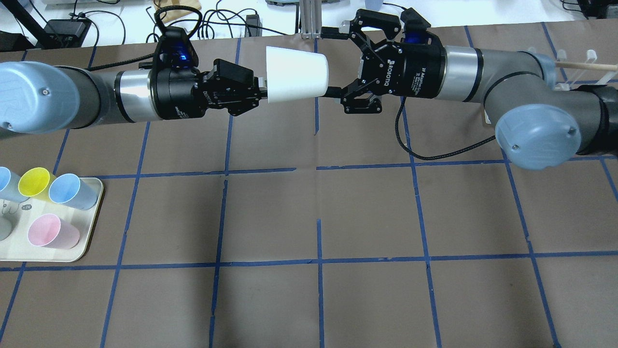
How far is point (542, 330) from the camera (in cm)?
70.5
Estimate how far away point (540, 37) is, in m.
1.027
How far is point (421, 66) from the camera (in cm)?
45.5
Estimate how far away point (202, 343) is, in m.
0.724
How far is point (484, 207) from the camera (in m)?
0.821
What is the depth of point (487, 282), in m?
0.747
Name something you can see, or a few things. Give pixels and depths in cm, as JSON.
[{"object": "cream white plastic cup", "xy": [7, 221], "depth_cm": 85.5}, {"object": "yellow plastic cup", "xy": [35, 182], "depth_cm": 85.7}, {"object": "pink plastic cup", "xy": [49, 230], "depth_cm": 81.3}]
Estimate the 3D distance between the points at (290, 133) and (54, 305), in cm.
69.7
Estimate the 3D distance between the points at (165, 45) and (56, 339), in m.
0.699
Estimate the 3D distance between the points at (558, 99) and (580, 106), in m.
0.024
